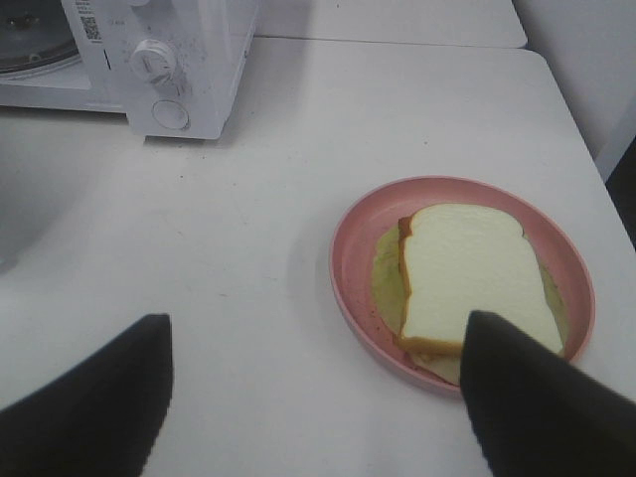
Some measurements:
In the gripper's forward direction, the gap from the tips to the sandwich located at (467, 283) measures 224 mm.
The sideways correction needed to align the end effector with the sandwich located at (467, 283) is 116 mm to the right.
